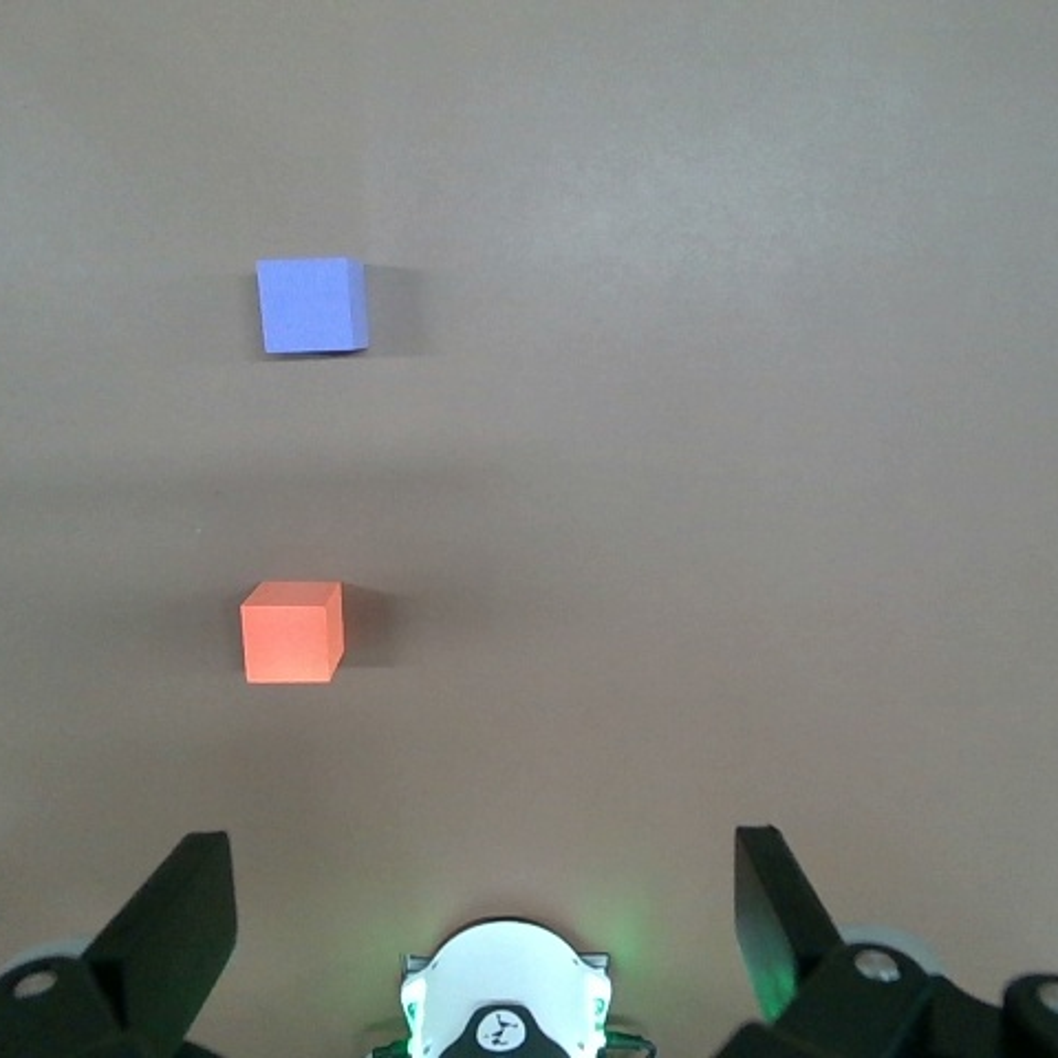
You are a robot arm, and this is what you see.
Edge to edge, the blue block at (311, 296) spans 7.0 cm.
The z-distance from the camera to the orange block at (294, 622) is 62.3 cm.
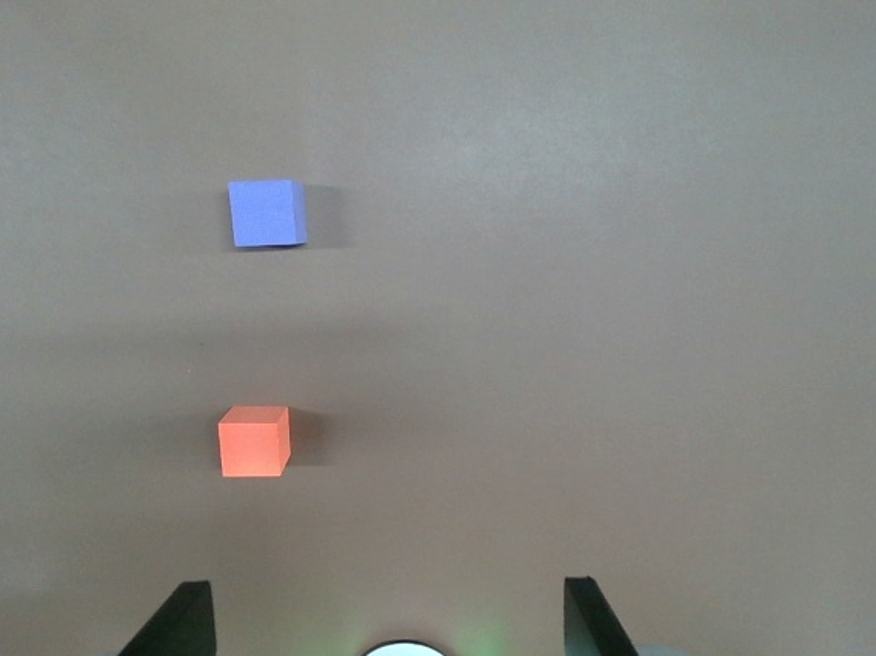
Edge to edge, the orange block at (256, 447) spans 7.1 cm.
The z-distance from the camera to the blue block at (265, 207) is 56.6 cm.
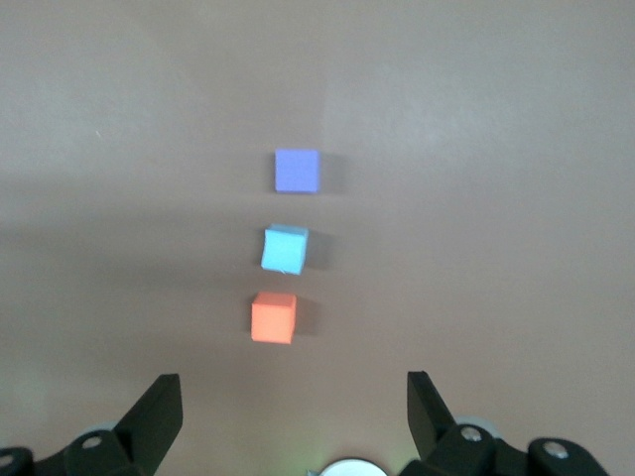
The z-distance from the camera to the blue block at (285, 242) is 58.9 cm.
